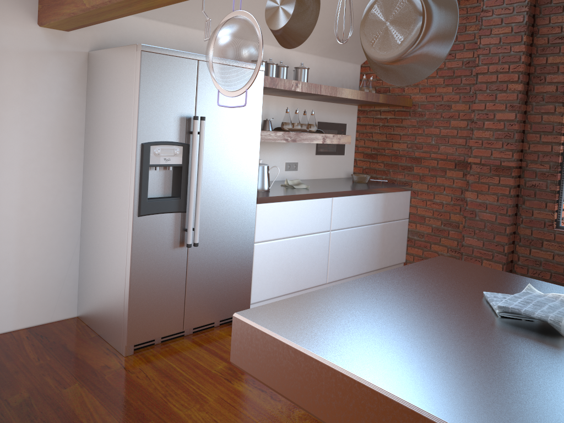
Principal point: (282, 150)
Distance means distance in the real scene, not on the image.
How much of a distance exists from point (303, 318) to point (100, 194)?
7.16ft

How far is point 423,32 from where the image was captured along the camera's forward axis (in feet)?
3.34

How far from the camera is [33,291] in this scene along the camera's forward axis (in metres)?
3.06

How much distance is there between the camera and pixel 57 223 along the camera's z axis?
313 cm

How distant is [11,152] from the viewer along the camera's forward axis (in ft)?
9.54

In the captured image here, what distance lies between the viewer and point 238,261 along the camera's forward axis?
3262 mm

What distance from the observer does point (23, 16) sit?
2.90 m

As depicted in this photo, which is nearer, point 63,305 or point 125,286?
point 125,286

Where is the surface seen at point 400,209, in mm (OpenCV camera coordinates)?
(1123, 556, 4606)

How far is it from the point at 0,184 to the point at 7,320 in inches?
33.3

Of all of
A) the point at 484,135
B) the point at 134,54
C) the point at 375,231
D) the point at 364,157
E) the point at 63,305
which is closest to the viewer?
the point at 134,54

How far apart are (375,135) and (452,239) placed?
4.21ft

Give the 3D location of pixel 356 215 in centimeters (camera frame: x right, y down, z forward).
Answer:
(63, 56, 414)

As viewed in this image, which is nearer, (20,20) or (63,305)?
(20,20)

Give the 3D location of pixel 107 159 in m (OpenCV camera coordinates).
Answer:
(-1.06, 0.05, 2.94)

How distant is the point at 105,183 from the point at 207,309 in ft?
3.38

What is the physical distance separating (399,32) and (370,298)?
2.41 feet

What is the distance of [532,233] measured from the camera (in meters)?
3.93

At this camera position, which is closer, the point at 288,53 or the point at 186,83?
the point at 186,83

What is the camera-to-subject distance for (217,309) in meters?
3.17

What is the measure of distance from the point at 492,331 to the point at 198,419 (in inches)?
62.6

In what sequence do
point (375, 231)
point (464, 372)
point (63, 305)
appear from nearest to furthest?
point (464, 372) → point (63, 305) → point (375, 231)

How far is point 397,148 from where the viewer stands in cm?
485
